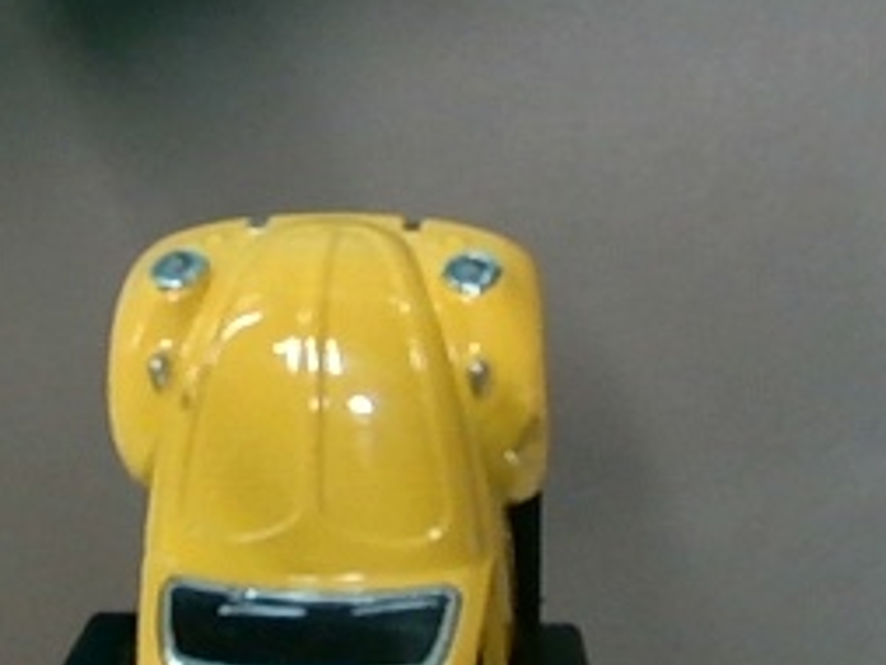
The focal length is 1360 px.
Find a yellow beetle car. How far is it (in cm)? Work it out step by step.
Position in the image: (323, 376)
Edges: (138, 635), (513, 635)
Size in pixels = 513 - 138 = 375 px
Physical size ~ 3.8 cm
Distance from the camera = focal length * physical size / size in pixels = 1360 * 3.8 / 375 = 13.8 cm
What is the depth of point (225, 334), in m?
0.139
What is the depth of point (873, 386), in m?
0.289
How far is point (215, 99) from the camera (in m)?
0.298
